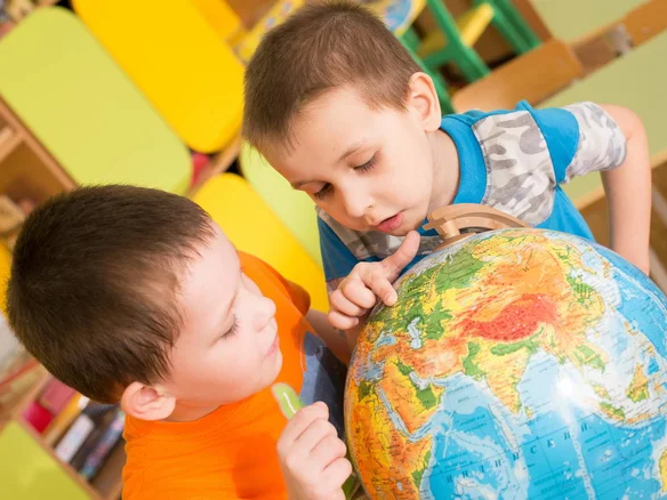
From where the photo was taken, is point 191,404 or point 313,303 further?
point 313,303

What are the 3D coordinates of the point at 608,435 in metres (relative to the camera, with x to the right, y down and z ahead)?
(0.31, 0.21, 0.70)

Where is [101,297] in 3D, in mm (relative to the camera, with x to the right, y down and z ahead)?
(-323, 66, 849)

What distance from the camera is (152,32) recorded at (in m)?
2.73

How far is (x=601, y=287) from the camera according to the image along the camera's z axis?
0.76 metres

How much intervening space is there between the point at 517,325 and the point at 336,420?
486 millimetres

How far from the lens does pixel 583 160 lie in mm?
1261

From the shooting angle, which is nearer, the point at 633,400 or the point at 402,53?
the point at 633,400

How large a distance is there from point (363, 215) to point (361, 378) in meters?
0.35

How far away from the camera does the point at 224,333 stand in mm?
928

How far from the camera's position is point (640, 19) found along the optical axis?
2905mm

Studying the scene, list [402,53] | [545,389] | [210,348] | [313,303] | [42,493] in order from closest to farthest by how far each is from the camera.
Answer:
[545,389] → [210,348] → [402,53] → [42,493] → [313,303]

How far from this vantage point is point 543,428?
691 mm

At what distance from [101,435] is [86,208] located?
191 centimetres

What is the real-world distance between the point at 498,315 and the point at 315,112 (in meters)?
0.48

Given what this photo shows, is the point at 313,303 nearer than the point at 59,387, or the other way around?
the point at 59,387

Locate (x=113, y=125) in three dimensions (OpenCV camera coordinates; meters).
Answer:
(-0.91, -0.52, 2.54)

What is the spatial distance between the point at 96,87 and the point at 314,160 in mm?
1824

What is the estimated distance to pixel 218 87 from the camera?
285 cm

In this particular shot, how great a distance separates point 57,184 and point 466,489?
2.33 meters

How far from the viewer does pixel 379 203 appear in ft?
3.63

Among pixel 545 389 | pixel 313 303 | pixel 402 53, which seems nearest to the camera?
pixel 545 389

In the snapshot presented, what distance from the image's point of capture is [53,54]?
2414mm
